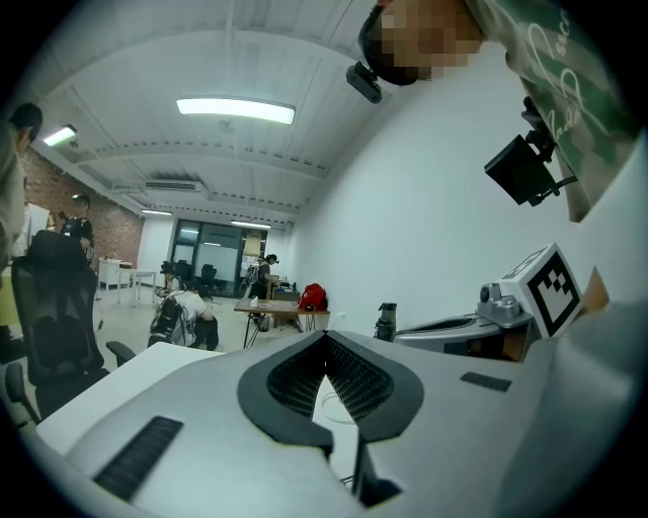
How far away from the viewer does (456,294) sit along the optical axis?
0.547 m

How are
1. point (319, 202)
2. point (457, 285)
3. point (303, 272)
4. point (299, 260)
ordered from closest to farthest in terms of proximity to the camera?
point (457, 285), point (319, 202), point (303, 272), point (299, 260)

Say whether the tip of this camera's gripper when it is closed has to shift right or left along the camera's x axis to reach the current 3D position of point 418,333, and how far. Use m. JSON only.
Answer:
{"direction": "right", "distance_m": 0.086}

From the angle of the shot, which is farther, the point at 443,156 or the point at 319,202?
the point at 319,202

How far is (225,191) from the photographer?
3.171m

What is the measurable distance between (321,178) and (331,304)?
200.2 cm

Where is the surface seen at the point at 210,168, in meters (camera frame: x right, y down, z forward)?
(-2.183, -1.728, 2.271)

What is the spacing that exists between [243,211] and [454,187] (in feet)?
15.779

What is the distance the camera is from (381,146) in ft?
3.752

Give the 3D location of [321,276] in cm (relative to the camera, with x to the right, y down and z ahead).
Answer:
(-4.1, 24.2, 203.0)

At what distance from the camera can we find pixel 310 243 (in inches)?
107.11

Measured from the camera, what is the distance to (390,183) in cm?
102.5

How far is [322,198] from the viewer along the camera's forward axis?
8.107ft

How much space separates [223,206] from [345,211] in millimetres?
3911

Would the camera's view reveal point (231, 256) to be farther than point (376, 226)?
Yes

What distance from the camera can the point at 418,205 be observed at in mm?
787

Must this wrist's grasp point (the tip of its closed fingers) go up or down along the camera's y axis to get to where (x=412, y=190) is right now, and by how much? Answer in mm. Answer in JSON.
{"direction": "up", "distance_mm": 479}

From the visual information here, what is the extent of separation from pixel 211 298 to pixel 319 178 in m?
4.456

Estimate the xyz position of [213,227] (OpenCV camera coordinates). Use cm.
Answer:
(-345.1, -98.1, 409.2)

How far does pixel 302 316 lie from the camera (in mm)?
2673

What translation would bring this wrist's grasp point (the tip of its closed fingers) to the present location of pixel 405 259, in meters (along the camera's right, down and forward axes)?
(0.473, -0.048, 0.737)

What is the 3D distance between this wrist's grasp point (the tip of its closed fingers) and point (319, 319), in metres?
1.942

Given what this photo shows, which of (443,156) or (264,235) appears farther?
(264,235)

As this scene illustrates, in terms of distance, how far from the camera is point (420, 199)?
77.7 centimetres

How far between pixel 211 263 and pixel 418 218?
5.207 metres

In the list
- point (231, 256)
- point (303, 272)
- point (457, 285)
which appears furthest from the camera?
point (231, 256)

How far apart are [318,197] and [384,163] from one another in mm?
1727
